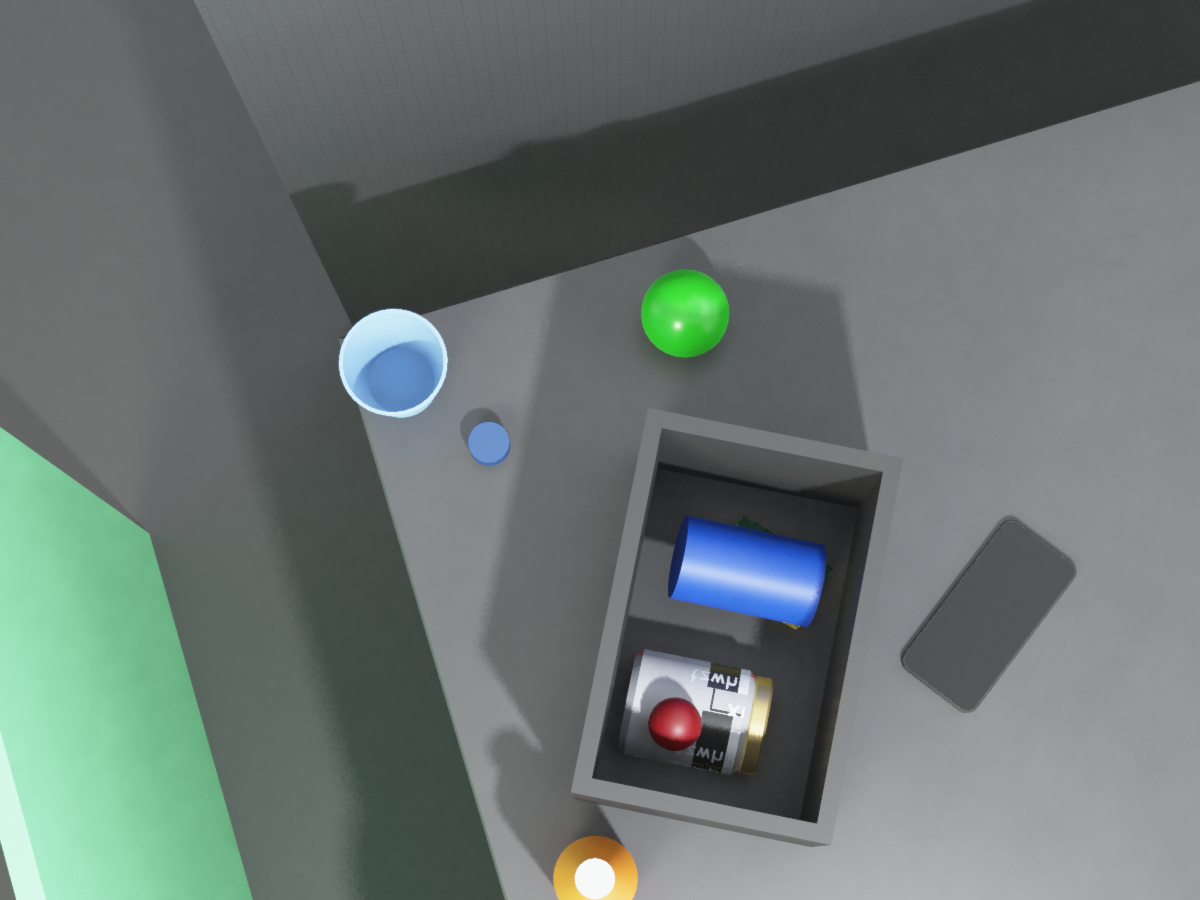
### Check if the jar at <717, 703> is closer to camera than the spot at <96, 78>. Yes or no?
yes

### Check if the bottle at <595, 871> is closer to camera than the spot at <542, 100>. Yes or no?
yes

### Check if the spot at <409, 304> is closer to camera than the cylinder at <489, 443>. Yes or no?
no

